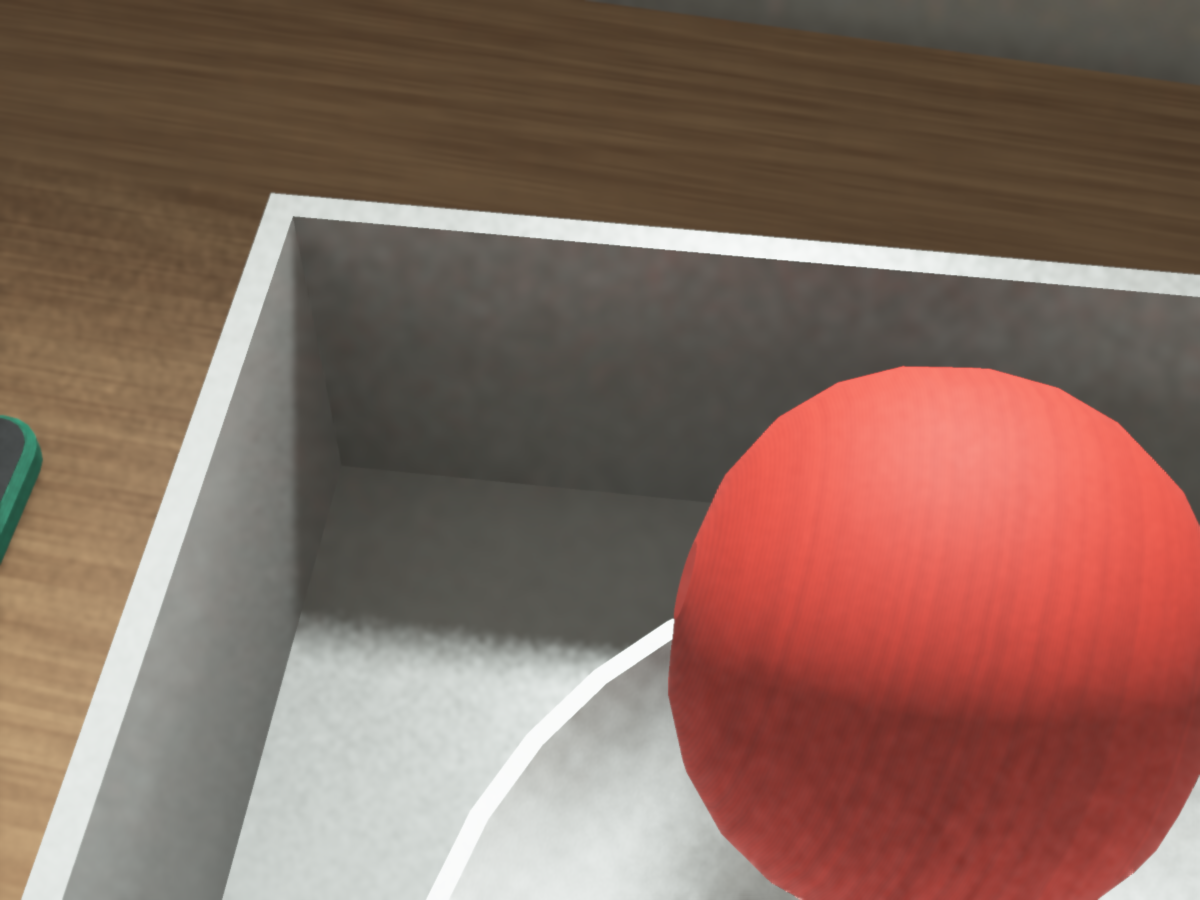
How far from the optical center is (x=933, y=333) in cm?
29.5

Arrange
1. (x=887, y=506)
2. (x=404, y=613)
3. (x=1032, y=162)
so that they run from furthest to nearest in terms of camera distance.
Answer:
(x=1032, y=162) > (x=404, y=613) > (x=887, y=506)

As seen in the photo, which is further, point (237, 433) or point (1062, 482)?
point (237, 433)

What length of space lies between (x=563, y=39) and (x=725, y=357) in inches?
6.51

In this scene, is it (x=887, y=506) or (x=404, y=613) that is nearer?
(x=887, y=506)

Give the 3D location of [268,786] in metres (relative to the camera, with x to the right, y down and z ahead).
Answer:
(-0.060, 0.061, 0.302)

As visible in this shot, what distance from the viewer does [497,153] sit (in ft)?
1.35

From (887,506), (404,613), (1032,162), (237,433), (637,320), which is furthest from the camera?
(1032,162)

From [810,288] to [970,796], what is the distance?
4.47 inches

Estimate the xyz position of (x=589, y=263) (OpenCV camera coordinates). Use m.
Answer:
(-0.002, -0.033, 0.291)

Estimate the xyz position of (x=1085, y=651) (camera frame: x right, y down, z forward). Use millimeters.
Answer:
(59, 24, 200)

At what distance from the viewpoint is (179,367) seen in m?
0.37

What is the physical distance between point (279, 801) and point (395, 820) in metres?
0.02

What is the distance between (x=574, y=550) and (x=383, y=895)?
8.0 cm

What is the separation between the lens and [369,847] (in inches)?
11.61

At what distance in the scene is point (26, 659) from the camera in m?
0.32

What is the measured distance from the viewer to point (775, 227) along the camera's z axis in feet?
1.30

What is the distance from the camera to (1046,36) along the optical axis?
44.4 cm

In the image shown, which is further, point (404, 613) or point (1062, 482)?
point (404, 613)

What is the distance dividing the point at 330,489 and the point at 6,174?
13.6cm

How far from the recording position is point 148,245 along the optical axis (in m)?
0.39

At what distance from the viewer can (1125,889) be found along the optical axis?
0.28 metres

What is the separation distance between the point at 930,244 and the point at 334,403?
0.15m
